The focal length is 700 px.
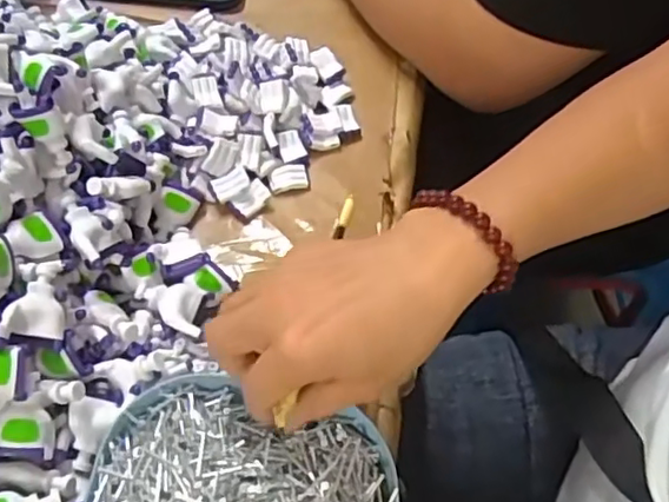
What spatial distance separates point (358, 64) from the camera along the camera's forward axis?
0.53 metres

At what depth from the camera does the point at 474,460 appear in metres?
0.44

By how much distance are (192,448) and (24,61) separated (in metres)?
0.24

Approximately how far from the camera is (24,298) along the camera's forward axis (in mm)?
330

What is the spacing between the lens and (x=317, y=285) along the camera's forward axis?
1.011 ft

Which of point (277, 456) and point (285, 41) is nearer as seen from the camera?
point (277, 456)

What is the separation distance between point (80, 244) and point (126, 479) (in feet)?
0.40

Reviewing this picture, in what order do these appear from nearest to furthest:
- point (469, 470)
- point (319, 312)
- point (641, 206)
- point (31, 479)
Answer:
point (319, 312), point (31, 479), point (641, 206), point (469, 470)

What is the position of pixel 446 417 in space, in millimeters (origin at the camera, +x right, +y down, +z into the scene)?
(68, 103, 444)

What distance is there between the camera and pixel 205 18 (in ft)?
1.73

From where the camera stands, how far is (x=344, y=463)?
33.8 cm

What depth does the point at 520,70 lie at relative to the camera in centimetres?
48.0

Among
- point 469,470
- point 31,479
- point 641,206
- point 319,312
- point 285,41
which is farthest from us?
point 285,41

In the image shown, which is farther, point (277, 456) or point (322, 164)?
point (322, 164)

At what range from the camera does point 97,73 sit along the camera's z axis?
1.414 feet

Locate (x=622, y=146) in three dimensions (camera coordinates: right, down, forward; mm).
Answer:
(134, -49, 342)

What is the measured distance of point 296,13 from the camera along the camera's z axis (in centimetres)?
55.4

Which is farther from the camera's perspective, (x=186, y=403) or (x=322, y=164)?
(x=322, y=164)

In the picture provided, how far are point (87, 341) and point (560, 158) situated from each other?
0.26 m

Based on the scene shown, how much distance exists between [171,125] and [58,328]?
0.548ft

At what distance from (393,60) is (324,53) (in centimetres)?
5.4

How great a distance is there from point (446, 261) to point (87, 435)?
0.643ft

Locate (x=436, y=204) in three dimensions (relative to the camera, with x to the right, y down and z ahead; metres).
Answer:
(0.046, -0.022, 0.329)
